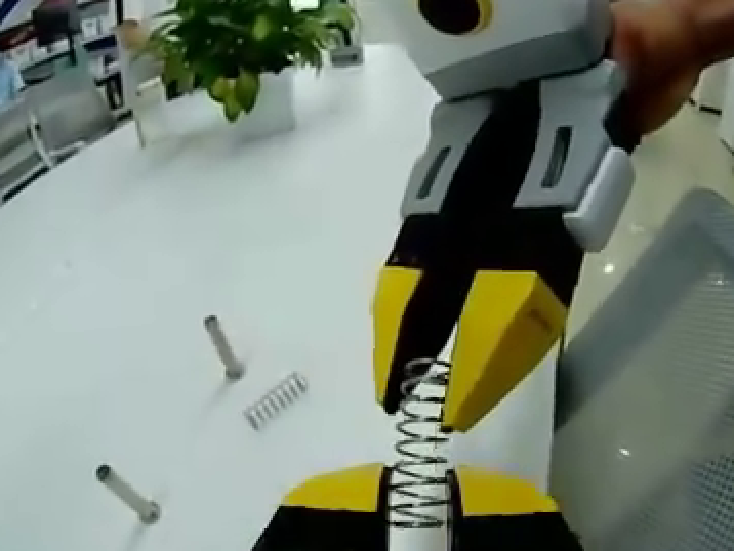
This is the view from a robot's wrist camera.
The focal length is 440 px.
Find the difference in distance from the camera, the spot at pixel x=189, y=521 versus the spot at pixel x=312, y=511.
=> 0.151 m
Work out how much farther the spot at pixel x=142, y=425 lies from the camera than the spot at pixel x=691, y=201 does.
=> 0.095 m
the depth at the spot at pixel x=249, y=226?
=> 0.513 m
Give the depth of the spot at pixel x=638, y=328 relative to the camera.
=> 0.240 m
